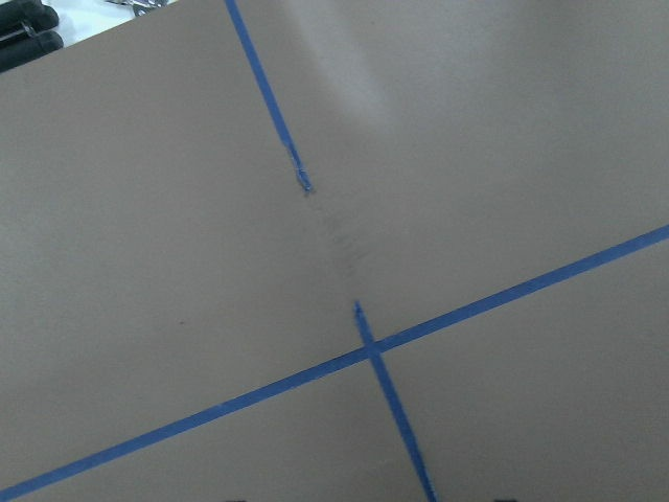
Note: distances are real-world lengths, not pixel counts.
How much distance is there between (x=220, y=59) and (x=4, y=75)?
237 millimetres

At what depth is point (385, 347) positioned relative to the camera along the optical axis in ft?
1.295

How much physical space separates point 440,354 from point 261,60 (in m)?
0.324

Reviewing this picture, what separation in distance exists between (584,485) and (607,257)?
0.174 meters

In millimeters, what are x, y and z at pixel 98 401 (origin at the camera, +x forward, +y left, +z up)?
(414, 201, -125)

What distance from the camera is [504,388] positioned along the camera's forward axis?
14.80 inches

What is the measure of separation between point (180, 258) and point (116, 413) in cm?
14.0

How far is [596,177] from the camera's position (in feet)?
1.337

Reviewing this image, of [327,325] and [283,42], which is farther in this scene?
[283,42]

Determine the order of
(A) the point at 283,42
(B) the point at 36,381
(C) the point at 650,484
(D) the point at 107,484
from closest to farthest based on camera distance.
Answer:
1. (C) the point at 650,484
2. (D) the point at 107,484
3. (B) the point at 36,381
4. (A) the point at 283,42

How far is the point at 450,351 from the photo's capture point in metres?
0.388

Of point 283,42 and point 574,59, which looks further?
point 283,42

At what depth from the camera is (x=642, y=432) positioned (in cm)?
35.7

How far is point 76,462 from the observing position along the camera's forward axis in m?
0.404

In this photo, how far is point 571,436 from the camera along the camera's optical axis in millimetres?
362

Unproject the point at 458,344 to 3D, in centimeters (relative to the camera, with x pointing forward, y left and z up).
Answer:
(38.8, -9.8, -7.2)

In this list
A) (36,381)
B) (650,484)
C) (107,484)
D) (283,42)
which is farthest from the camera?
(283,42)

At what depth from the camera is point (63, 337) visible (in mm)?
432

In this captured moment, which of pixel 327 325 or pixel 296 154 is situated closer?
pixel 327 325

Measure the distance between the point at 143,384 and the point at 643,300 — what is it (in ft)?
1.349

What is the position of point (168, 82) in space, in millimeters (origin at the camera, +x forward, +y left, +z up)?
(483, 165, 171)

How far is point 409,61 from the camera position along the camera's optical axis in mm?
456

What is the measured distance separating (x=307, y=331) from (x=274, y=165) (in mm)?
155
